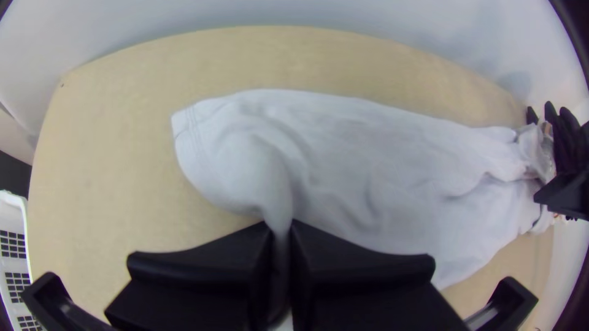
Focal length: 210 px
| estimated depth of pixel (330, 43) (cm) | 21.2 |
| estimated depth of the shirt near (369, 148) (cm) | 15.5 |
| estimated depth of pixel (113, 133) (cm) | 16.8 |
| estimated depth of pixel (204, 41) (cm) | 20.5 |
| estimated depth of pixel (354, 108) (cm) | 16.4 |
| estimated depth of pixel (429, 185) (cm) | 15.2 |
